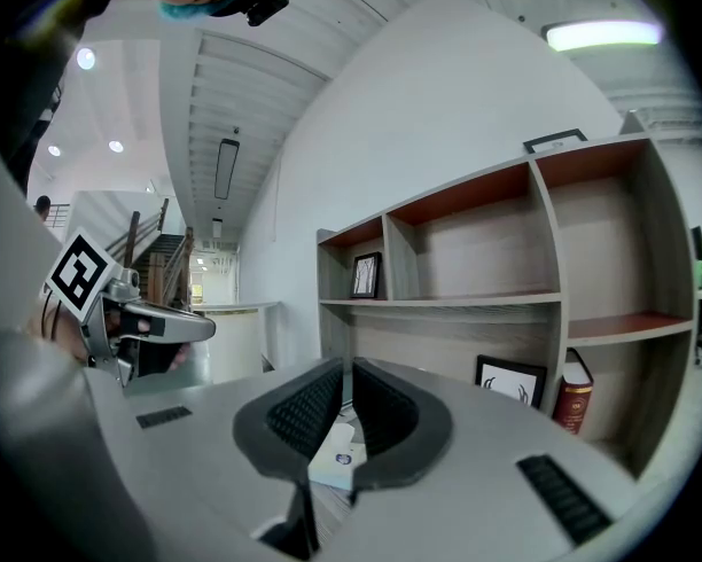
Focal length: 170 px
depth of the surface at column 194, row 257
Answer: approximately 3.856 metres
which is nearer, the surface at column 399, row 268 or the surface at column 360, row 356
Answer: the surface at column 399, row 268
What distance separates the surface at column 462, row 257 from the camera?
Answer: approximately 0.366 metres
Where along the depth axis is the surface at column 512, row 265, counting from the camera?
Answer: approximately 0.283 metres
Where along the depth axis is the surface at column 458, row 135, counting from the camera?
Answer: approximately 0.340 metres
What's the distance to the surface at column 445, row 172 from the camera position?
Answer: approximately 0.383 metres
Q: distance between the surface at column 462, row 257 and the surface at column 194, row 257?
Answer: approximately 5.847 metres
